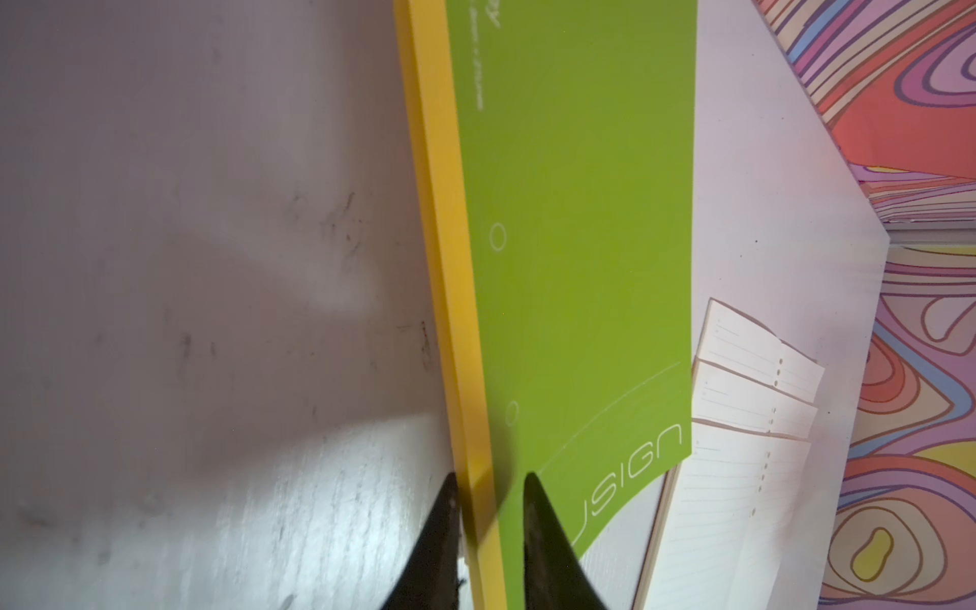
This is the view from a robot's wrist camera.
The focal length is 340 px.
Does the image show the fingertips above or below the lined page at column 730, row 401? Below
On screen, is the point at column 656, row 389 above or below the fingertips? Above
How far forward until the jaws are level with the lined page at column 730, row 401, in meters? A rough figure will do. Around 0.13 meters
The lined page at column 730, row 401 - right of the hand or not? Yes
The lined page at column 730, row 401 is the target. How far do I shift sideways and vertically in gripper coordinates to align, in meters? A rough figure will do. Right: 0.18 meters, down: 0.09 meters
